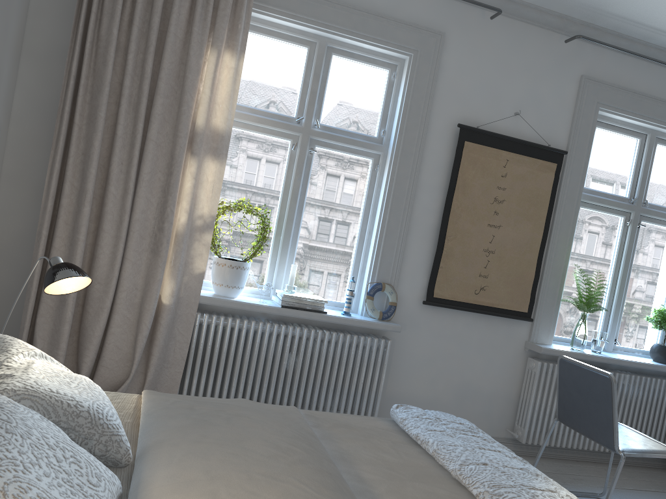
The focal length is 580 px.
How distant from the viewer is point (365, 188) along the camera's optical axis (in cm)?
360

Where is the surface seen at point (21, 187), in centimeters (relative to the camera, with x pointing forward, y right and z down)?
(300, -162, -38)

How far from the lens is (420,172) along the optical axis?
355 centimetres

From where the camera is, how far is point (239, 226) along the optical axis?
3.32 m

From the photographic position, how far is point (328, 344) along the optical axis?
3410 millimetres

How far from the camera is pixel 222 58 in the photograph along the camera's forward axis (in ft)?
9.85

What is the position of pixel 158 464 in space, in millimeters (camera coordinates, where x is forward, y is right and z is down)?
(1326, -402, 472)

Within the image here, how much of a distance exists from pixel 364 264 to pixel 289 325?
635mm

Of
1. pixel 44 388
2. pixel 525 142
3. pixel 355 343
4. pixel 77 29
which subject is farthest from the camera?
pixel 525 142

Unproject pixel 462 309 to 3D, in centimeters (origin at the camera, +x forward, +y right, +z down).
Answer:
(364, 82, 31)

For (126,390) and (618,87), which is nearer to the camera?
(126,390)

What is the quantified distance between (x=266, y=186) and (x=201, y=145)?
22.3 inches

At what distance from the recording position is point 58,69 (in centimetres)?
300

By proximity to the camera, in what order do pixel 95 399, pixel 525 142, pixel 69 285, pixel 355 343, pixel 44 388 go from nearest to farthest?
pixel 44 388, pixel 95 399, pixel 69 285, pixel 355 343, pixel 525 142

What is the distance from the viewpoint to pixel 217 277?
3208 mm

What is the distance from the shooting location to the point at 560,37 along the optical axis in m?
3.72

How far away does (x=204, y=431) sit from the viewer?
153 cm

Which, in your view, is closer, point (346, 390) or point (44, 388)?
point (44, 388)

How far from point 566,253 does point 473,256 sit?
2.28ft

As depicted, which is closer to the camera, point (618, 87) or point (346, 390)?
point (346, 390)

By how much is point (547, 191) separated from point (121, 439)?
10.3 feet

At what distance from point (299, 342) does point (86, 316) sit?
1.16 m

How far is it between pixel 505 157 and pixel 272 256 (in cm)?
159
